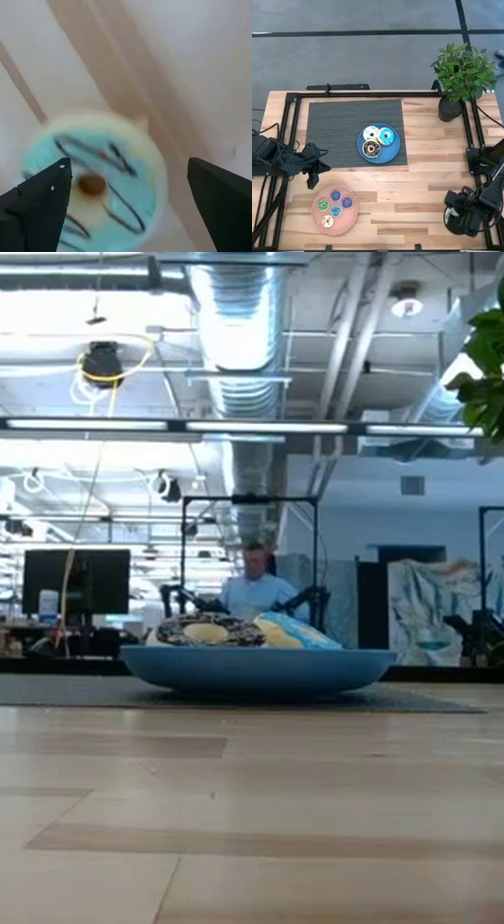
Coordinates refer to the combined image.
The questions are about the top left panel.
The hand-frame displacement from the fingertips to the blue frosted donut @ column 93, row 185 is 1.8 cm left, 1.2 cm down and 0.1 cm forward.
